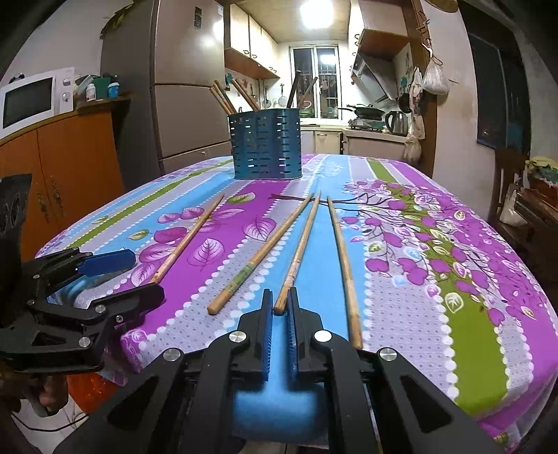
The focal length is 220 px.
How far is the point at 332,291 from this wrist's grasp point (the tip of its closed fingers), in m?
0.037

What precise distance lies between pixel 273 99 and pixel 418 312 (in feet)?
11.748

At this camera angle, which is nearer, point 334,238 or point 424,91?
point 334,238

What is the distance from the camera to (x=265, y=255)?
0.182 meters

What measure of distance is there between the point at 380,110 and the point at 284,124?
6.323 feet

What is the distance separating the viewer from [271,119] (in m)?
0.352

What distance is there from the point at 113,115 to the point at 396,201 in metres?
1.287

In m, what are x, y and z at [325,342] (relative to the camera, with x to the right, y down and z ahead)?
(0.019, 0.040, 0.075)

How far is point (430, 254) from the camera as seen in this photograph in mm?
161

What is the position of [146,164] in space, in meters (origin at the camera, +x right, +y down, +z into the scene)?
(-0.620, -0.346, 0.833)

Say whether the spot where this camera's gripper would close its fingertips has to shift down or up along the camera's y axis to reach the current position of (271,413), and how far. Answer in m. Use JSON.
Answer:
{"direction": "down", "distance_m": 0.042}

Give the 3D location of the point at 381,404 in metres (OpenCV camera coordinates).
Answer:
(0.035, 0.057, 0.051)

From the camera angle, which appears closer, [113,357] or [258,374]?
[258,374]

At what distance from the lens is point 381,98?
1793 millimetres

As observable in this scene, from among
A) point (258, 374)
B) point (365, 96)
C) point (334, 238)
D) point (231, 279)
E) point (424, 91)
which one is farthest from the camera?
point (365, 96)

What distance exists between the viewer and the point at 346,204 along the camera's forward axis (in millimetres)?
271

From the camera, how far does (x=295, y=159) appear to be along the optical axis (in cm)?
39.3

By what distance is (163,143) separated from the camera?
0.764m

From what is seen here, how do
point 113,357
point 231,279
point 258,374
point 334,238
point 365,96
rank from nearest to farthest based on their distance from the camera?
1. point 258,374
2. point 113,357
3. point 231,279
4. point 334,238
5. point 365,96

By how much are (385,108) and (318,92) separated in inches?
55.04

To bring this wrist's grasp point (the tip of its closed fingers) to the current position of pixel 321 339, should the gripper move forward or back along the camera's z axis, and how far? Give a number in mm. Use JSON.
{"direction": "back", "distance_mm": 53}

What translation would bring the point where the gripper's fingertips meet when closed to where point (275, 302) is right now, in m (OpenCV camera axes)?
(-0.003, 0.004, 0.002)

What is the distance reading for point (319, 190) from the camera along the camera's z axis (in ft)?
1.092

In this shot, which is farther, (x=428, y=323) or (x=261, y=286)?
(x=261, y=286)

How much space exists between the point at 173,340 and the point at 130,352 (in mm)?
31

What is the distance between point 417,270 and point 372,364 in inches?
4.41

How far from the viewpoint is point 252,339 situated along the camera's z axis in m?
0.082
